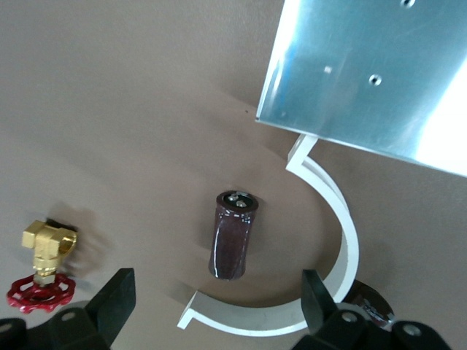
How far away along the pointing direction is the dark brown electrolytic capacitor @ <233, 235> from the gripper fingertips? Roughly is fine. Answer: Close to 3 cm.
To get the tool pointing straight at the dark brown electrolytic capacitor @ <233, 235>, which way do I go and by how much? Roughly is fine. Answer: It needs 1 cm to the right and 2 cm up.
